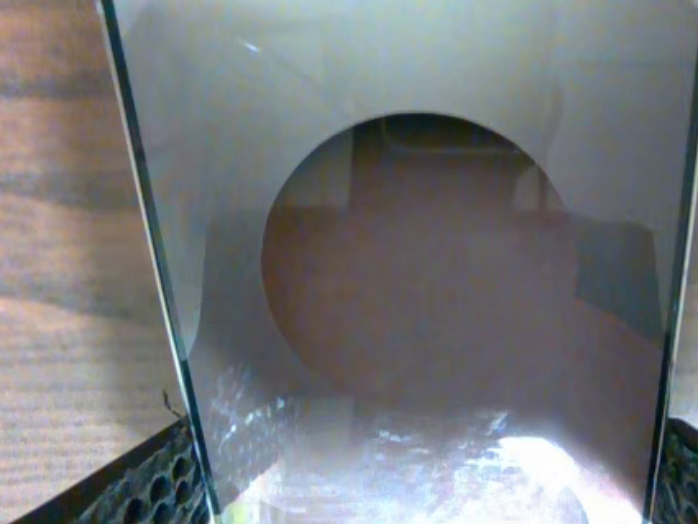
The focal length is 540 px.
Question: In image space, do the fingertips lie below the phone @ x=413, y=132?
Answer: yes

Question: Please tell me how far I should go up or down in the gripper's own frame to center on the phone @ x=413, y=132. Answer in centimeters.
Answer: 5.5 up

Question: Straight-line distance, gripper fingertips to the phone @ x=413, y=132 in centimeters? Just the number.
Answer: 5.6

